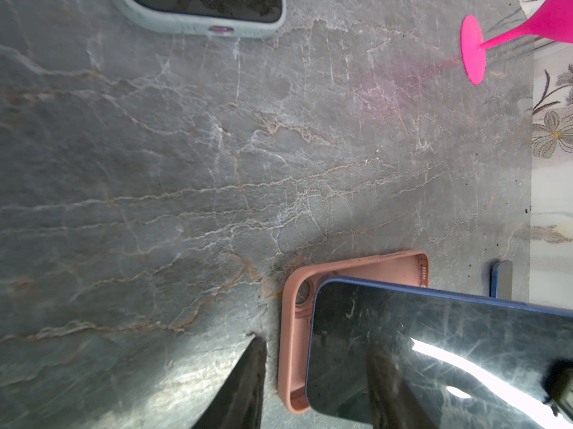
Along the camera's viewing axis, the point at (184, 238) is 110 mm out.
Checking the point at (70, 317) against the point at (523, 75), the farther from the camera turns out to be the point at (523, 75).
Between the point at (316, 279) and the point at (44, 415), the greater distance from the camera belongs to the point at (316, 279).
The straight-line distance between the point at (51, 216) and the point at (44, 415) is 61 mm.
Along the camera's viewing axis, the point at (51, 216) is 90 mm out.
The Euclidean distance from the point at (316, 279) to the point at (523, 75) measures 579 mm.
